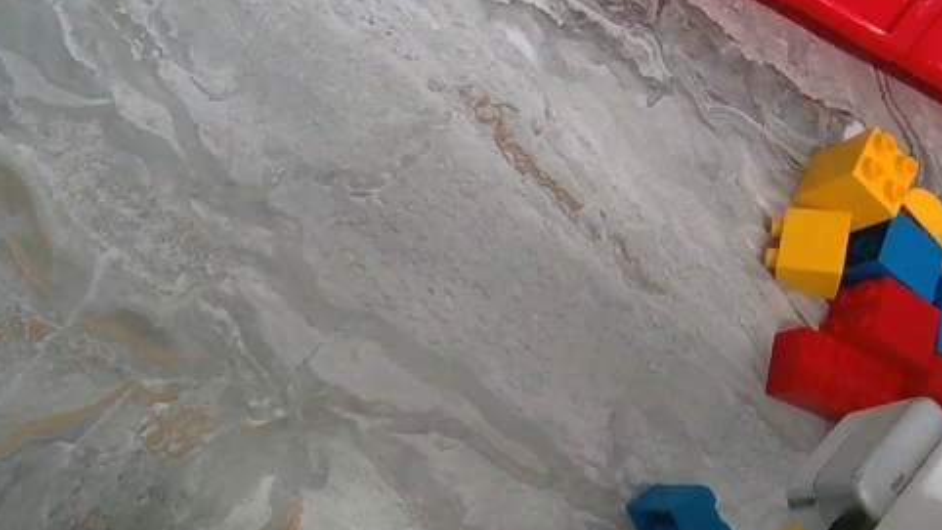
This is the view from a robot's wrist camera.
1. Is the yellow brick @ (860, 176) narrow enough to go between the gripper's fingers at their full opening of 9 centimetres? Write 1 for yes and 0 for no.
1
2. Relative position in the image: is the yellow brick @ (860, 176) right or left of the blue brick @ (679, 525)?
Right.
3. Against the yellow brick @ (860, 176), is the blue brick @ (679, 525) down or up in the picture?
Down.
